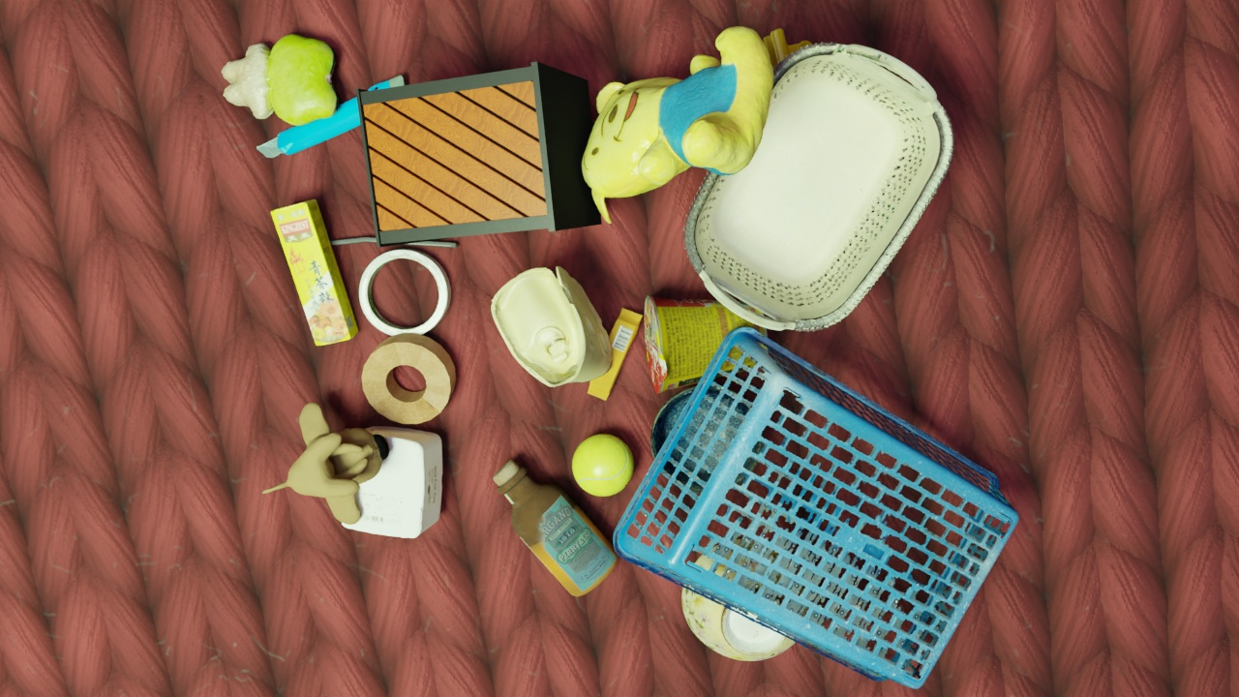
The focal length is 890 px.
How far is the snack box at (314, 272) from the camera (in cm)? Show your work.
Opposite edges: (291, 204), (337, 343)
Real size ≈ 15.2 cm
Size in the image = √((337 − 291)² + (343 − 204)²) = 146 px
Depth = focal length × real size / size in the image = 890 × 15.2 / 146 = 92.7 cm
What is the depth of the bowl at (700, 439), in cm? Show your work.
Opposite edges: (722, 388), (669, 474)
Real size ≈ 10.5 cm
Size in the image = √((722 − 669)² + (474 − 388)²) = 101 px
Depth = focal length × real size / size in the image = 890 × 10.5 / 101 = 92.5 cm
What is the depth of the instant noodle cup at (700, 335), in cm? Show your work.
Opposite edges: (643, 325), (752, 325)
Real size ≈ 11.1 cm
Size in the image = 752 − 643 = 109 px
Depth = focal length × real size / size in the image = 890 × 11.1 / 109 = 90.6 cm
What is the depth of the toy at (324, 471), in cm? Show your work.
Opposite edges: (311, 402), (267, 494)
Real size ≈ 10.0 cm
Size in the image = √((311 − 267)² + (494 − 402)²) = 102 px
Depth = focal length × real size / size in the image = 890 × 10.0 / 102 = 87.3 cm
